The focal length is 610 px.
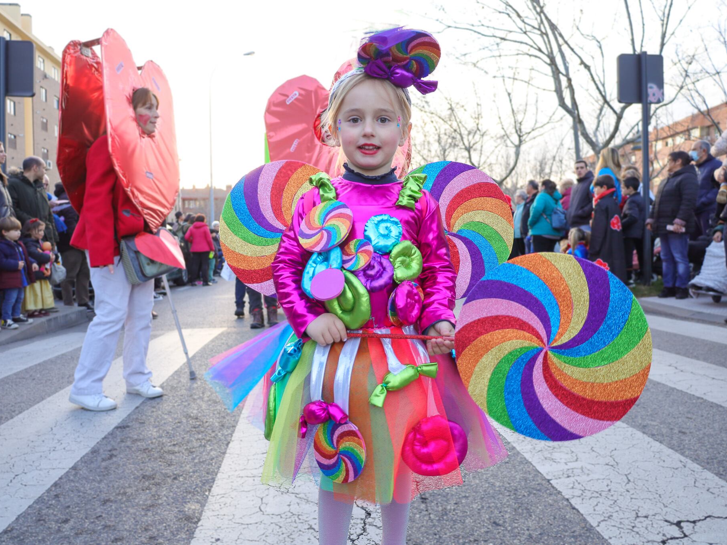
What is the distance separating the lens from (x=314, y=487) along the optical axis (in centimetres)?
278

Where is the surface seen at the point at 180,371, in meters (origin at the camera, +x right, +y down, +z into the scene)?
(-1.51, 0.82, 5.04)

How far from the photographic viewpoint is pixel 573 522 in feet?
7.65

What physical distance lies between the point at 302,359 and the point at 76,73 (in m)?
3.04

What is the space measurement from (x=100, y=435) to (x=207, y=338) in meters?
3.32

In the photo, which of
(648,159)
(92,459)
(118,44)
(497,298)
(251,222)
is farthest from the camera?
(648,159)

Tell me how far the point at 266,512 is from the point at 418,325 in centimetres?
128

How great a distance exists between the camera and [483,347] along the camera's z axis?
1.54 metres

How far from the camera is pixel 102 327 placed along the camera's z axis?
150 inches

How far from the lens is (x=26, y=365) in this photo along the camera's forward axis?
17.1 feet

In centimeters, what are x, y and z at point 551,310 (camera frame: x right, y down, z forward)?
(46, 9, 150)

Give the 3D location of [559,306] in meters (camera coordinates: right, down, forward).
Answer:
(0.48, 0.08, 1.50)

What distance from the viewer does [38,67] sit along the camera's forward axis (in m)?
46.1

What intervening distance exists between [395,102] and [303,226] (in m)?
0.45

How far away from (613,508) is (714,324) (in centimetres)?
513

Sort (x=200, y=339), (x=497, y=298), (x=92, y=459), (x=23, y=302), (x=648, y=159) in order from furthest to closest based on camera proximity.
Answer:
(x=648, y=159)
(x=23, y=302)
(x=200, y=339)
(x=92, y=459)
(x=497, y=298)

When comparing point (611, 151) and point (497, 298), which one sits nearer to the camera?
point (497, 298)

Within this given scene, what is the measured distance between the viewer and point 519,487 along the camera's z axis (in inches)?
106

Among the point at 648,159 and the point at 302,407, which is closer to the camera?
the point at 302,407

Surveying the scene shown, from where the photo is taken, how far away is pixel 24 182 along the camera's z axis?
767 centimetres

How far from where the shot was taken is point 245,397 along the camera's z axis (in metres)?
1.96

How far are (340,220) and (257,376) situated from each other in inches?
25.0

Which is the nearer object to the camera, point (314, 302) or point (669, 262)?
point (314, 302)
